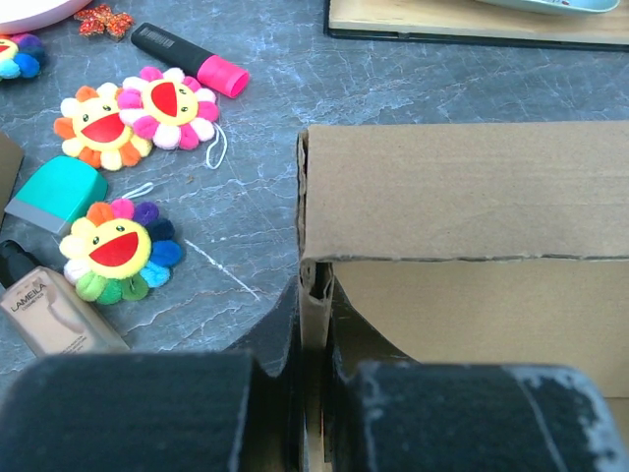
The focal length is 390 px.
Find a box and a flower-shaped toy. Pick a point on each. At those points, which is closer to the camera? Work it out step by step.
Box: pixel (475, 240), depth ~ 8.8 cm
Flower-shaped toy: pixel (121, 250), depth ~ 24.3 cm
Depths: 8.8 < 24.3
Closer: box
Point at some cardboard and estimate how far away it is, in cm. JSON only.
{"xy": [12, 154], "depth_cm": 27.0}
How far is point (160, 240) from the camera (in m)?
0.255
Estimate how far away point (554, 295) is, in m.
0.183
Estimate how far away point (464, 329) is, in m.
0.192
